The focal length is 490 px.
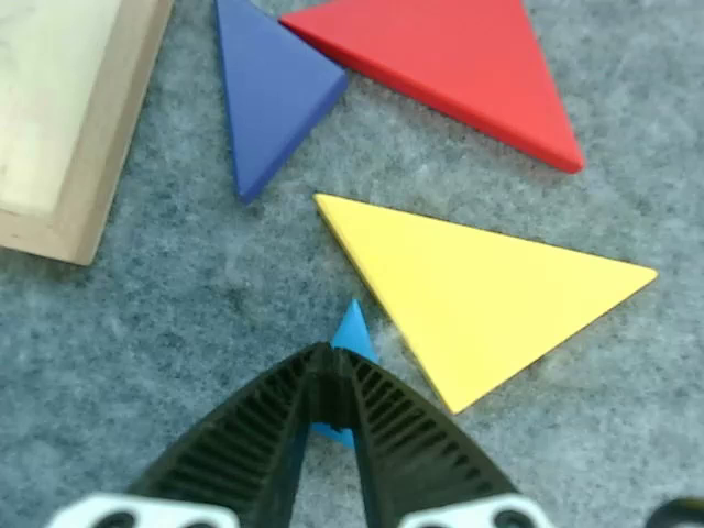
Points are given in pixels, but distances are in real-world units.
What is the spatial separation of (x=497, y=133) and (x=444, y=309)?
0.05 m

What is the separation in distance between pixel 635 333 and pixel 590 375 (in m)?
0.02

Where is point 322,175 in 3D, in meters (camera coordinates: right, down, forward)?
(-0.012, -0.026, 0.142)

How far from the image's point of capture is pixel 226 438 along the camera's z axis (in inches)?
3.52

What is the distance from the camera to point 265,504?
0.257 ft

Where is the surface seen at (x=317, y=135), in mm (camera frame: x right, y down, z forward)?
(-14, -37, 144)

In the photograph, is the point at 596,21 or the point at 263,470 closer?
the point at 263,470

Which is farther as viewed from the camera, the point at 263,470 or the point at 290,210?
the point at 290,210

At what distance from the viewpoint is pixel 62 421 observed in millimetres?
130

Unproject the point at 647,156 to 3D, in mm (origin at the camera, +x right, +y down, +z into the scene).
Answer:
(83, -32, 147)

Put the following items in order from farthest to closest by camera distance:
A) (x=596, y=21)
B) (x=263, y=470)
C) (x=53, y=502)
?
(x=596, y=21), (x=53, y=502), (x=263, y=470)

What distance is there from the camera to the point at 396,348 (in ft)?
0.45

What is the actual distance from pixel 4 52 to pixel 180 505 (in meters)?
0.14

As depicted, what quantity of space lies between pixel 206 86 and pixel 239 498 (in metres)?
0.11

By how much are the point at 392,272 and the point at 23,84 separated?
4.49 inches

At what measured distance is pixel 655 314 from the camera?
14.1 cm

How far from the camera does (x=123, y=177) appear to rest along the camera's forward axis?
5.53 inches

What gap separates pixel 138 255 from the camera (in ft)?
0.45

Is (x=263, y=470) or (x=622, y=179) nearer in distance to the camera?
(x=263, y=470)

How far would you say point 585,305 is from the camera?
0.13 meters

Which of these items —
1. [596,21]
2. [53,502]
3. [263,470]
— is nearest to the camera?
[263,470]

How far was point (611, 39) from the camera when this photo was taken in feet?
0.50
